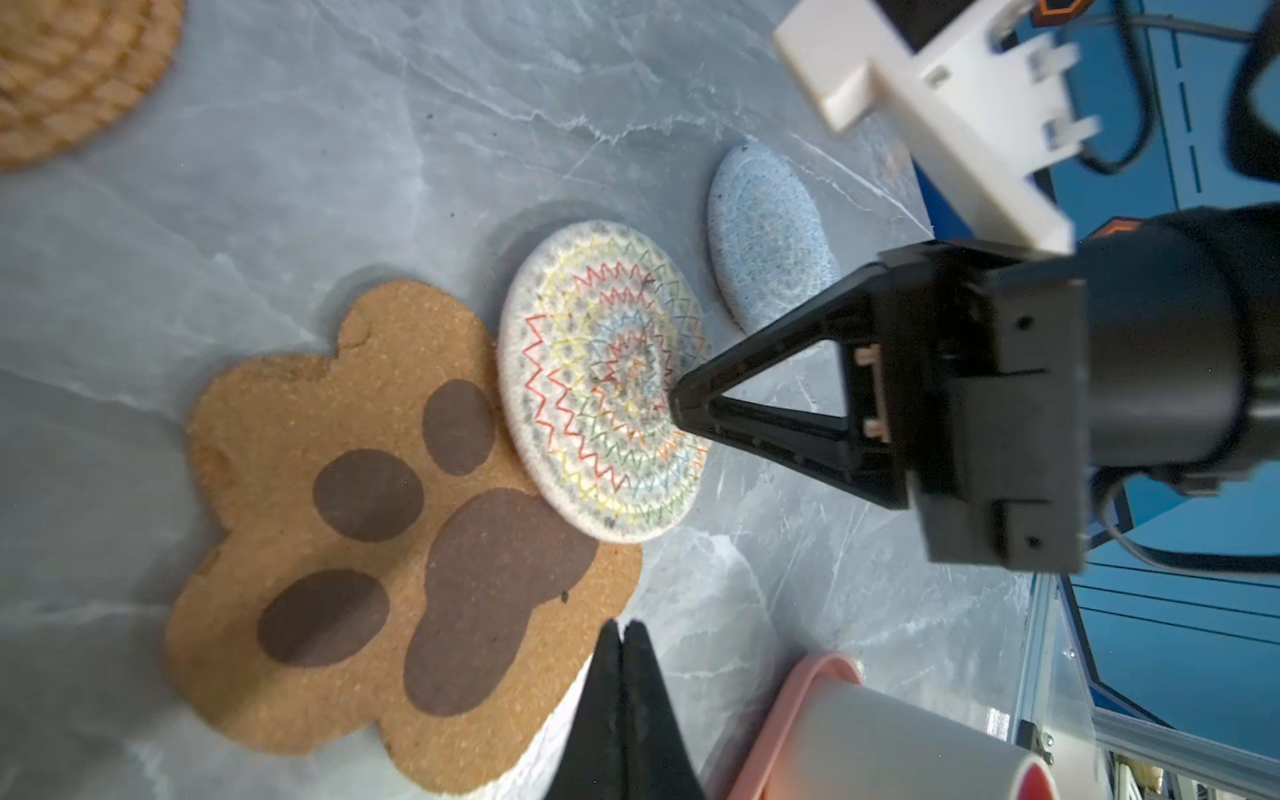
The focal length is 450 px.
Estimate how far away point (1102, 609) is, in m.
0.54
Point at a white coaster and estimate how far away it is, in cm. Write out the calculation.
Pixel: (602, 315)
Endpoints: (603, 221), (603, 540)
Apparent span = 540 - 221 = 319 px
Actual span ≈ 10.2 cm
Depth = focal length * actual span / apparent span = 450 * 10.2 / 319 = 14.4 cm
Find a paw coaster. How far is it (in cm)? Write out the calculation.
Pixel: (397, 595)
Endpoints: (232, 369), (512, 766)
Apparent span = sqrt((512 - 232)^2 + (766 - 369)^2) = 486 px
Actual span ≈ 11.9 cm
Depth = focal length * actual span / apparent span = 450 * 11.9 / 486 = 11.0 cm
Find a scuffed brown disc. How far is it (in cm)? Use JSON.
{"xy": [104, 48], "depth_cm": 9.2}
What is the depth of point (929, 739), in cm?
16.6
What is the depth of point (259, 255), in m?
0.11
